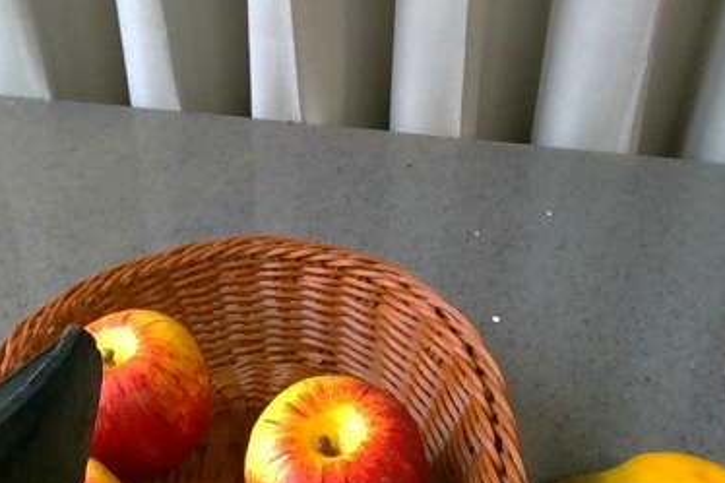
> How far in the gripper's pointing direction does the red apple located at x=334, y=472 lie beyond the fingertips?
116 millimetres
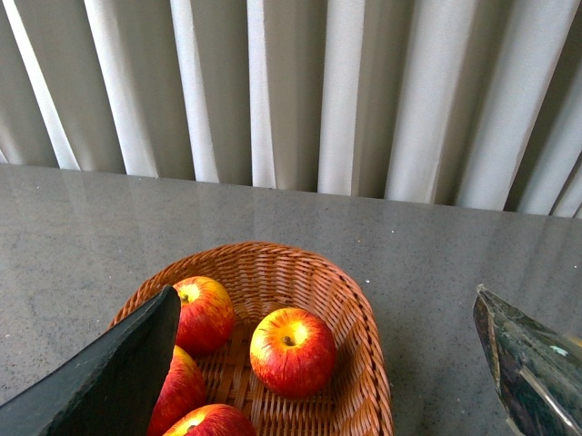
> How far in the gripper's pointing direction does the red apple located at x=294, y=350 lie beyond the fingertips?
117 millimetres
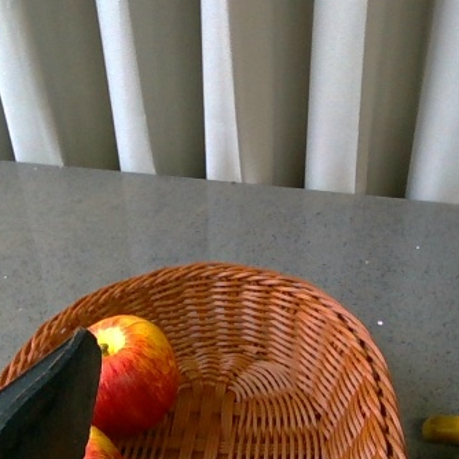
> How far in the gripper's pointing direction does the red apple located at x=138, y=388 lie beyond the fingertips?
152 millimetres
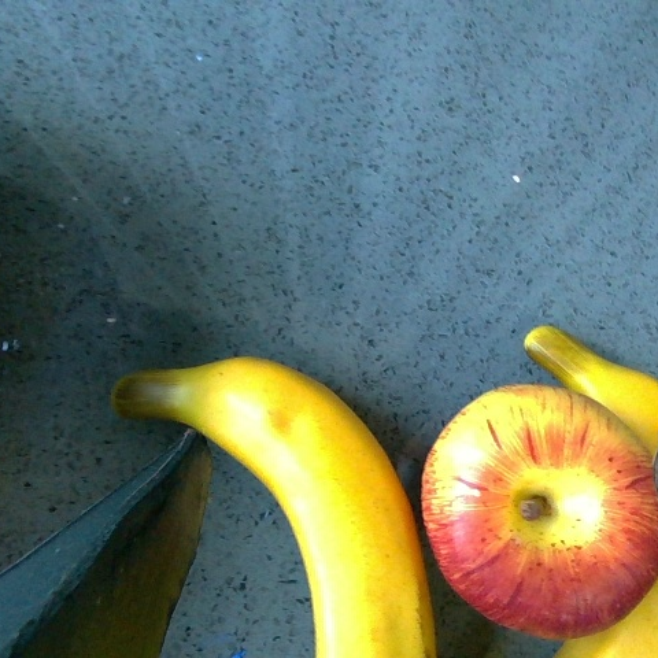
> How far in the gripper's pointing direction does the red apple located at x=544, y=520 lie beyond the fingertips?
31 millimetres
